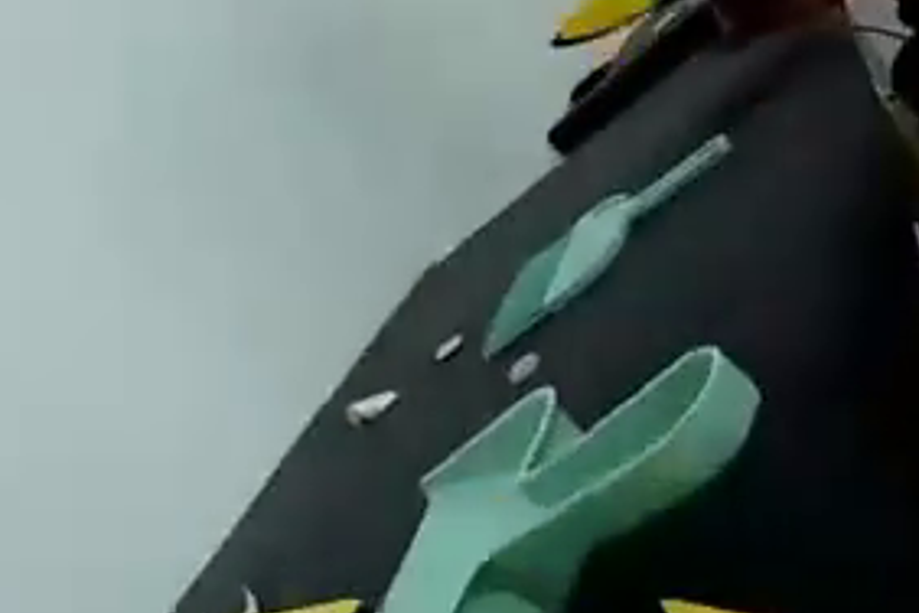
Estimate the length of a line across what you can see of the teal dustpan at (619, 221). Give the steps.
Physical span ≈ 20.0 cm
Edges: (487, 335), (722, 134)
Span in the image = √((722 - 487)² + (335 - 134)²) = 309 px
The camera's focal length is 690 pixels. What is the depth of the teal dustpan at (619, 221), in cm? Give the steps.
Depth = focal length · physical span / span in the image = 690 · 20.0 / 309 = 44.7 cm
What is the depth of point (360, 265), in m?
0.970
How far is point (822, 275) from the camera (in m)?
0.204
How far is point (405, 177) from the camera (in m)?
1.108
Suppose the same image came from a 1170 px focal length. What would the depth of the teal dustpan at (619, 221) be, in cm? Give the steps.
Depth = focal length · physical span / span in the image = 1170 · 20.0 / 309 = 75.7 cm
